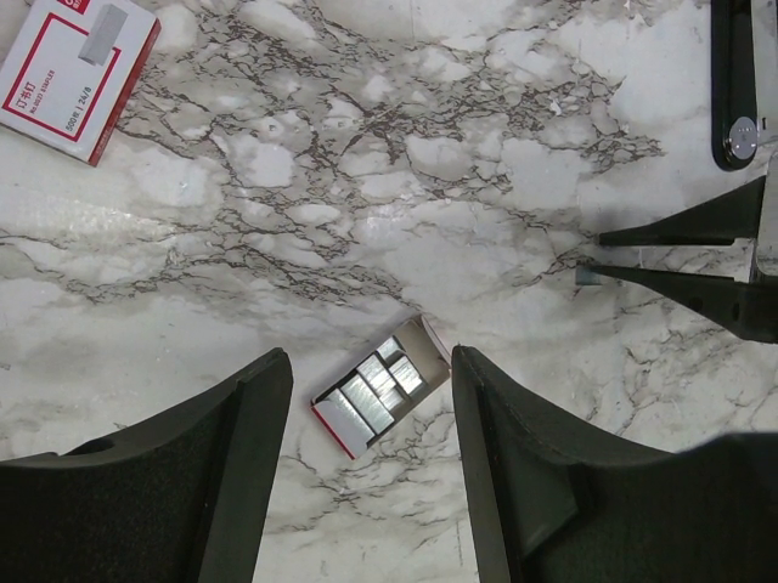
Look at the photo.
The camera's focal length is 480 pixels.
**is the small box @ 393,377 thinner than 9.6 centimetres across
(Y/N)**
Y

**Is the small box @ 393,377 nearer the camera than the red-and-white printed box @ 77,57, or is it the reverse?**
The red-and-white printed box

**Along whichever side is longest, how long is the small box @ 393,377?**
Approximately 7.4 centimetres

